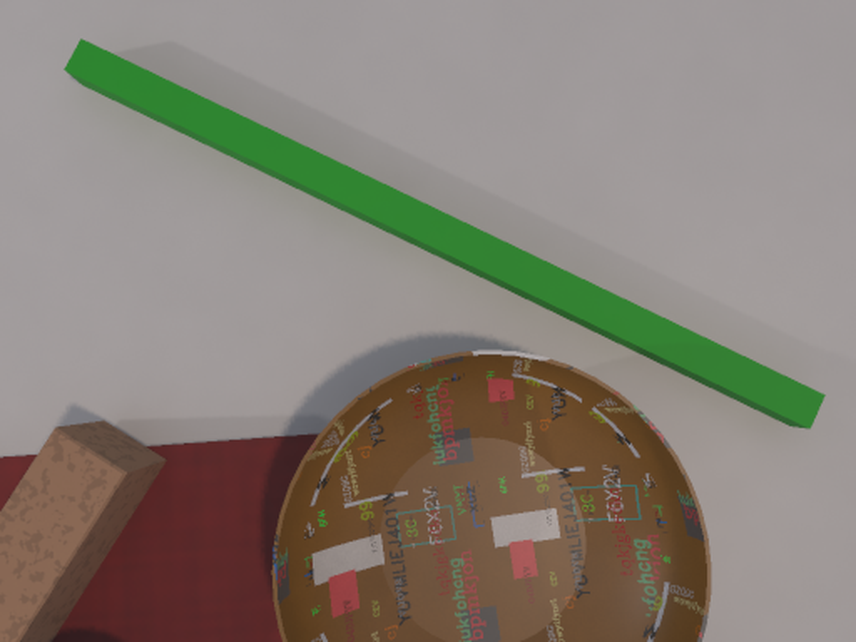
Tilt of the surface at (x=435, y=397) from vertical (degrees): 47
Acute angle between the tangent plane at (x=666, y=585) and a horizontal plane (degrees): 54
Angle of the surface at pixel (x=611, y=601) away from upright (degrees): 55
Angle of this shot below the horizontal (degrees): 85
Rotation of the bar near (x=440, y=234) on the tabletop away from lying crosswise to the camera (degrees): 26
